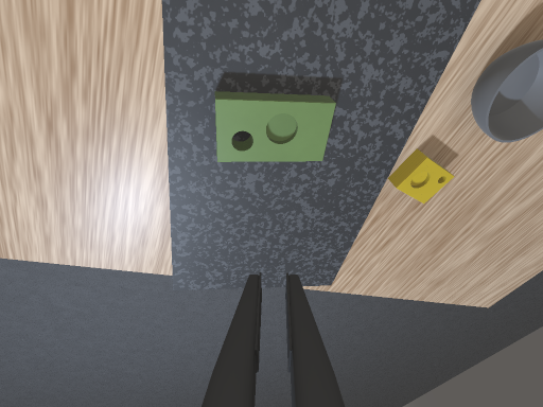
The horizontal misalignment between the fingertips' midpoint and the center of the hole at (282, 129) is 0.05 metres.
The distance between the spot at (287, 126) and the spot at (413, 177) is 0.20 metres.
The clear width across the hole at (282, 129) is 0.04 metres.
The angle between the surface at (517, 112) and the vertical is 28 degrees.
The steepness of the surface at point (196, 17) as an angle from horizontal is 0 degrees.
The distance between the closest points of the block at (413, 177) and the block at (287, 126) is 0.13 metres.
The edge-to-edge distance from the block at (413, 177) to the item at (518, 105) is 0.06 metres.
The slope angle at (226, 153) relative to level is 0 degrees.
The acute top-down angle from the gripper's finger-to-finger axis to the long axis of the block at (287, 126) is 5 degrees.
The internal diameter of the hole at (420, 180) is 0.03 metres.
